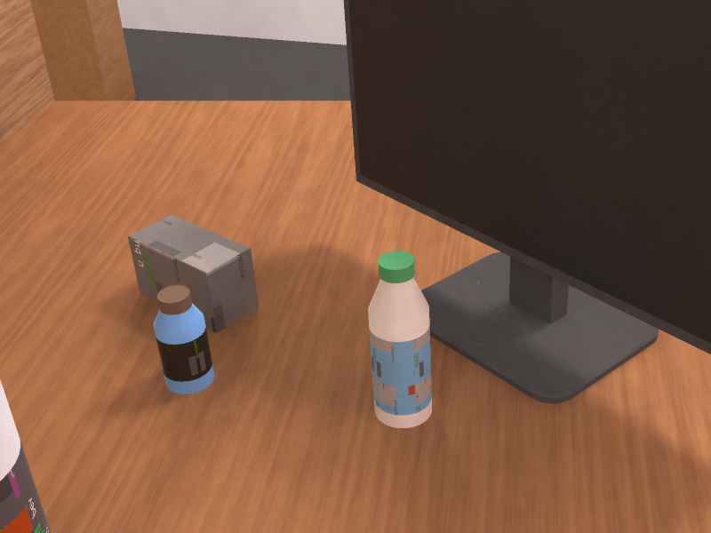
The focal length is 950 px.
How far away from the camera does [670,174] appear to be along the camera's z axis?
74.6 cm

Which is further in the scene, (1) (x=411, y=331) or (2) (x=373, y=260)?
(2) (x=373, y=260)

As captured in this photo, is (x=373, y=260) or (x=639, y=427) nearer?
(x=639, y=427)

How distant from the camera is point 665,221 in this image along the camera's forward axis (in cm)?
76.8

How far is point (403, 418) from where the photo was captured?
834 mm

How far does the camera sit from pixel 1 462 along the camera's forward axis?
58.9cm

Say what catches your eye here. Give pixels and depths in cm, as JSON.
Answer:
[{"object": "monitor", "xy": [547, 171], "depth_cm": 85.1}, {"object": "bottle", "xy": [400, 344], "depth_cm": 79.2}, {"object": "box", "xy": [196, 268], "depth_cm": 95.3}]

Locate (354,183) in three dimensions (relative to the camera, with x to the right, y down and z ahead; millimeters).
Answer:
(-2, -110, 1258)

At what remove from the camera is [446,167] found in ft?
3.150

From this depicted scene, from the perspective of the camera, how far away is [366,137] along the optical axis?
3.443 feet

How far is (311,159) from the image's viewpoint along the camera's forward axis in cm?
133.1

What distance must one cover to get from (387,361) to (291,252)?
0.340 m

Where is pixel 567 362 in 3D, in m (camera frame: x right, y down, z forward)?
(0.198, 0.090, 0.888)

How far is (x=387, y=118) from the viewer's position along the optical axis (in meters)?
1.007

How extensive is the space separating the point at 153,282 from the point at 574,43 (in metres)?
0.510

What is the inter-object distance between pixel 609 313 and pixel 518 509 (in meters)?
0.279

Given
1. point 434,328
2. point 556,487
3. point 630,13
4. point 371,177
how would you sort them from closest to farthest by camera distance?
point 630,13 → point 556,487 → point 434,328 → point 371,177

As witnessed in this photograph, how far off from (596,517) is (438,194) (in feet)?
1.251
